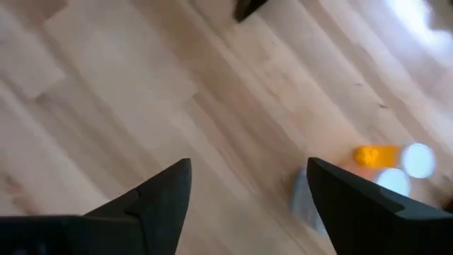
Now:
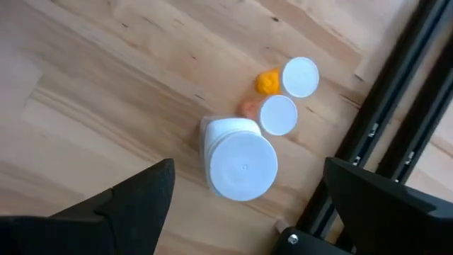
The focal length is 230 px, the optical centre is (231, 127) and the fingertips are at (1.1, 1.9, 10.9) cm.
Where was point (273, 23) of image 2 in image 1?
[379, 109]
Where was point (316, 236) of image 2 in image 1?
out of view
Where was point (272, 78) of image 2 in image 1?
[372, 153]
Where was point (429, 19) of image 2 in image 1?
out of view
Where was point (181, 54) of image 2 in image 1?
[302, 109]
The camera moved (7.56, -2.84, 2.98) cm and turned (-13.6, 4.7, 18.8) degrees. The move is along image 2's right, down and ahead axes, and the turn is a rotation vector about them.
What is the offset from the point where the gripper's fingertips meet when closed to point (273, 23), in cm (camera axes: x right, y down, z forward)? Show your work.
In image 1: (379, 109)
Lens distortion: small
Corrected for the turn = (379, 109) rotated by (13.6, -4.7, -18.8) degrees = (341, 9)
Parallax in x = 341 − 273 = 68 px
Pixels from centre = 341 − 231 = 110 px
Depth = (focal length × move right − pixels from centre × move ahead) / parallax = (230 × 7.56 − 110 × 2.98) / 68 = (1738.8 − 327.8) / 68 = 1411 / 68 = 20.8 cm
Right of the camera = (x − centre x) × depth / focal length = (273 − 231) × 20.8 / 230 = 3.8 cm
Down from the camera = (y − centre y) × depth / focal length = (23 − 127) × 20.8 / 230 = -9.4 cm
Offset = (right, down, depth) − fingertips = (3.8, -9.4, 20.8) − (1.1, 1.9, 10.9) = (2.7, -11.3, 9.9) cm
Would closing now pinch that exact spot? no
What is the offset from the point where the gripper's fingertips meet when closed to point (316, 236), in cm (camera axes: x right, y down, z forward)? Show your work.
In image 1: out of view, so can't triangulate
Depth by eye ≈ 21.9 cm
Right of the camera ≈ 8.2 cm
Down from the camera ≈ 10.5 cm
Offset = (right, down, depth) − fingertips = (8.2, 10.5, 21.9) − (1.1, 1.9, 10.9) = (7.1, 8.6, 11.0) cm
Would closing now pinch that exact spot? no
